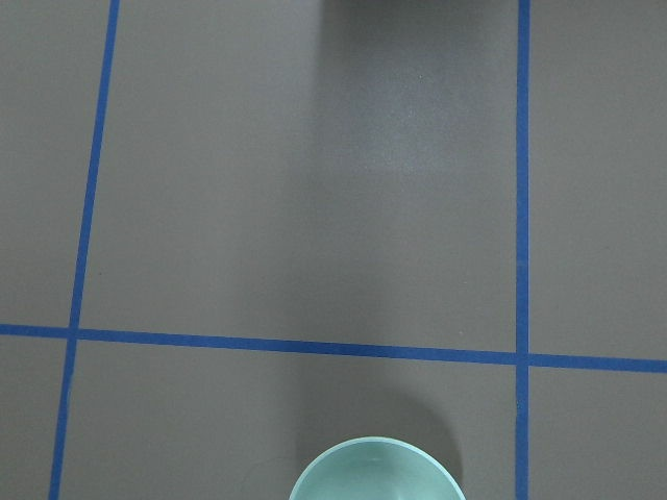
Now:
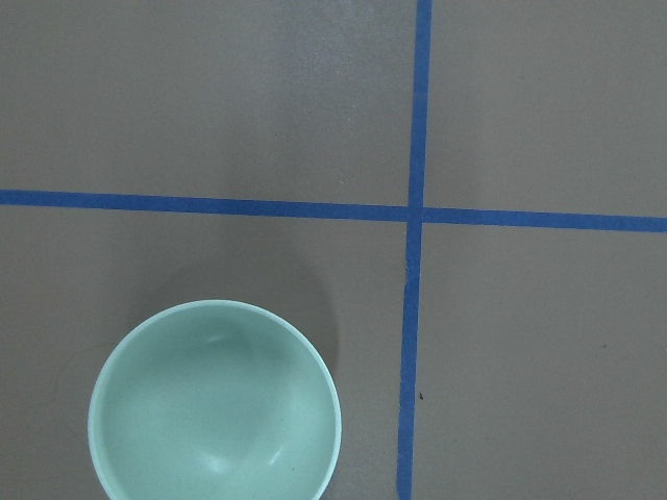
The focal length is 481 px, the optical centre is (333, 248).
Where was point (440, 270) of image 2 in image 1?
[545, 406]
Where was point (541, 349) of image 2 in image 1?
[637, 476]
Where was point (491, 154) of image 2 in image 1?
[584, 309]
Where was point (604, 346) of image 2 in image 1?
out of view
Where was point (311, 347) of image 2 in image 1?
[450, 477]
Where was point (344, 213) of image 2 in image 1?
[463, 357]
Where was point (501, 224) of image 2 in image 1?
[596, 368]
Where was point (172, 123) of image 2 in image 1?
[328, 286]
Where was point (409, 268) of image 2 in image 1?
[519, 403]
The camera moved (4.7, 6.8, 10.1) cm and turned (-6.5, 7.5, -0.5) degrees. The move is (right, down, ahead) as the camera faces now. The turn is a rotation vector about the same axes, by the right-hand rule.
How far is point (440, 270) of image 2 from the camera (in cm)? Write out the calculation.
Same point in image 1: (545, 406)
Lens distortion: small
With the camera's turn undone = (545, 406) rotated by (6.5, -7.5, 0.5) degrees = (468, 343)
Shift in y = 343 - 270 = 73 px
Pixels from centre = 343 - 248 = 95 px
Depth = (focal length · move down - pixels from centre · move ahead) / shift = (481 · 6.8 - 95 · 10.1) / 73 = (3270.8 - 959.5) / 73 = 2311.3 / 73 = 31.7 cm
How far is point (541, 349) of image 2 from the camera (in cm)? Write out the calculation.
Same point in image 1: (637, 476)
Lens distortion: small
With the camera's turn undone = (637, 476) rotated by (6.5, -7.5, 0.5) degrees = (543, 402)
Shift in y = 402 - 349 = 53 px
Pixels from centre = 402 - 248 = 154 px
Depth = (focal length · move down - pixels from centre · move ahead) / shift = (481 · 6.8 - 154 · 10.1) / 53 = (3270.8 - 1555.4) / 53 = 1715.4 / 53 = 32.4 cm
